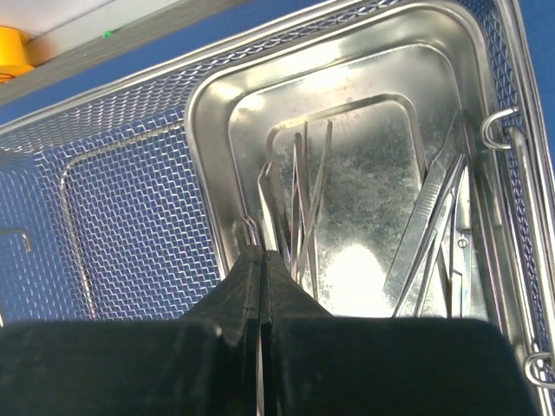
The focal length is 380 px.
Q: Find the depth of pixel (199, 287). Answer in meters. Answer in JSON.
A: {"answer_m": 0.284}
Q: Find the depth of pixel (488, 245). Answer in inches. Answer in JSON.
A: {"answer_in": 8.7}
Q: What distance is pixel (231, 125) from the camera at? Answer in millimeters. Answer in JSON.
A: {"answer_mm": 262}
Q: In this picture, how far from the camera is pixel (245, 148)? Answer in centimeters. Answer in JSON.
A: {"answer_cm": 26.2}
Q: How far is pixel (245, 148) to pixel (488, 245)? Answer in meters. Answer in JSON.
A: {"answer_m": 0.164}
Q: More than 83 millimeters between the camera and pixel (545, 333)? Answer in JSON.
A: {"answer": true}
